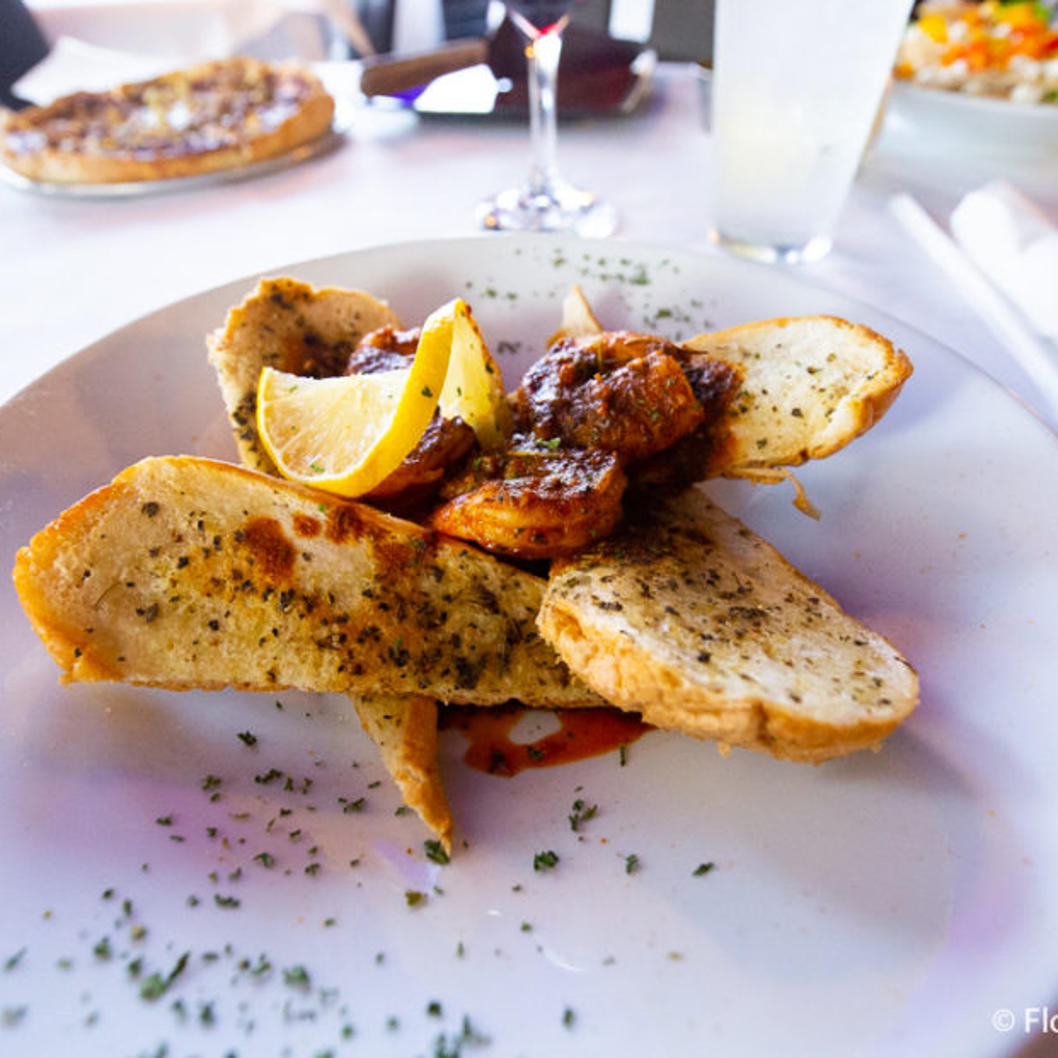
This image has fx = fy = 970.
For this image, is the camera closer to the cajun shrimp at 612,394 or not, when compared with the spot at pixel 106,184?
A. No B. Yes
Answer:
B
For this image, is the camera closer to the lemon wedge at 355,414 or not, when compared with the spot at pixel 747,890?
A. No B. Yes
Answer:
A
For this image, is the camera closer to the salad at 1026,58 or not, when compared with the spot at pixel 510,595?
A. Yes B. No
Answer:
B
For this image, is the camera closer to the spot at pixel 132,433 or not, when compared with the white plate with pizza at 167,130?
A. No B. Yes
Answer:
B
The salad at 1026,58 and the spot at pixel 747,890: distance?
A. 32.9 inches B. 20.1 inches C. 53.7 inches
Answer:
B
